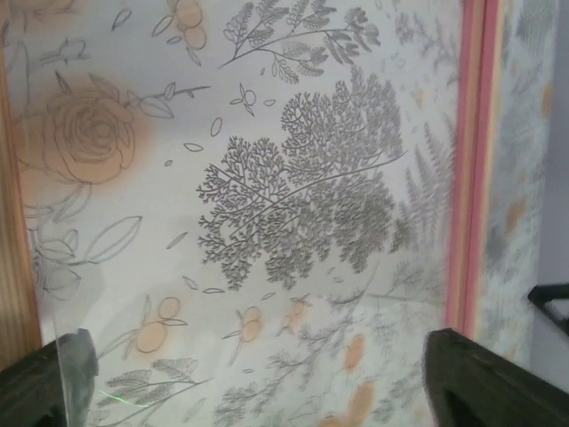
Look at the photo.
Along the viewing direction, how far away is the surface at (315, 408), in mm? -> The surface at (315, 408) sits about 204 millimeters away.
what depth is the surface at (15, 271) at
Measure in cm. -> The surface at (15, 271) sits about 8.0 centimeters away.
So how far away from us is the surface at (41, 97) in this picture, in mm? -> The surface at (41, 97) sits about 93 millimeters away.
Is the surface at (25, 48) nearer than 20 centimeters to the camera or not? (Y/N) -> Y
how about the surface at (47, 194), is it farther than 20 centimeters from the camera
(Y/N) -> N
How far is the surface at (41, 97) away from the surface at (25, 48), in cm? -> Around 1.2 centimeters.
